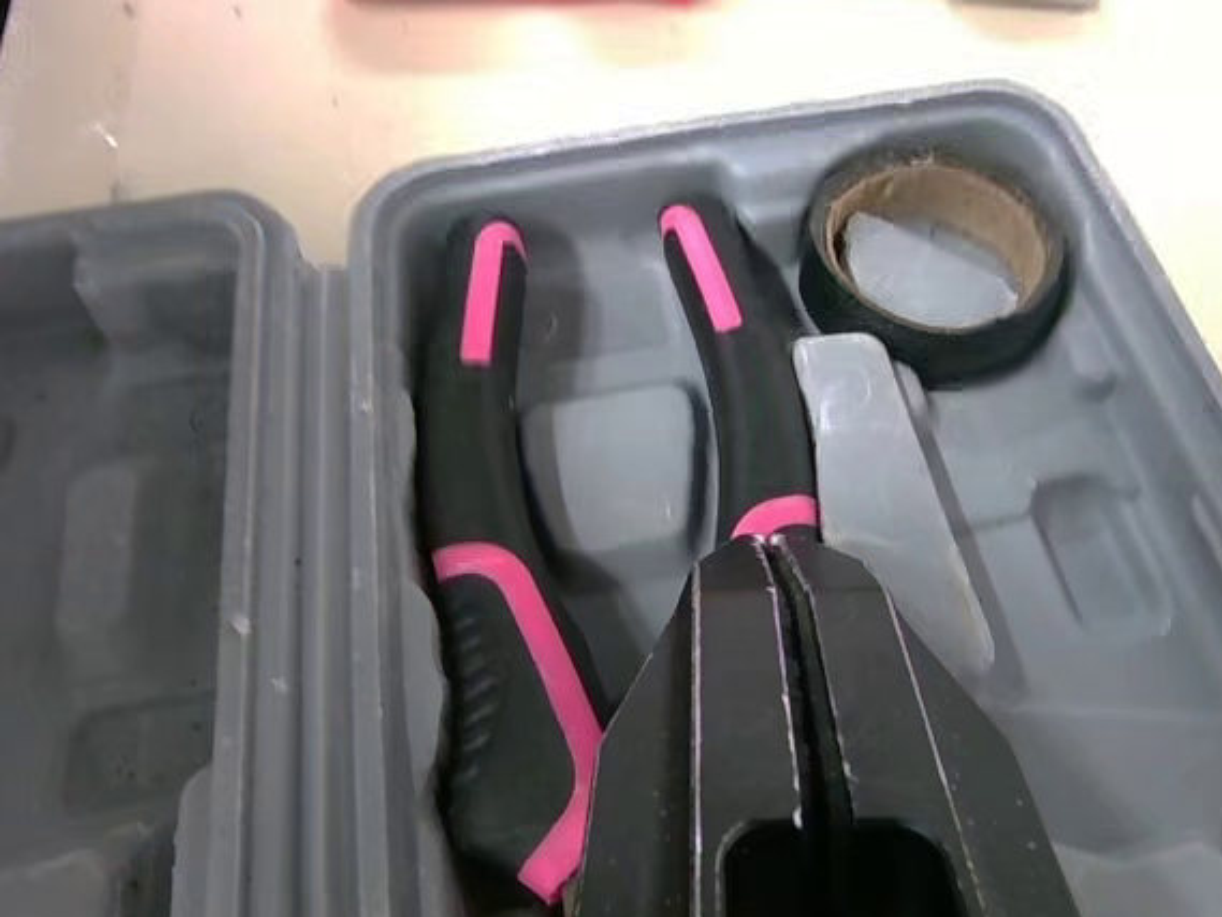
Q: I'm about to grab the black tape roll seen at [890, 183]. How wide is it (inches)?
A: I'd estimate 1.6 in.
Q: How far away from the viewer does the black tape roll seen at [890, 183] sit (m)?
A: Close to 0.133 m.
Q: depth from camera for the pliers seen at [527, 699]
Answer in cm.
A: Approximately 9.0 cm.
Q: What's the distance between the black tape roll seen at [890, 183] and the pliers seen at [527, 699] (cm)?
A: My estimate is 9.7 cm.
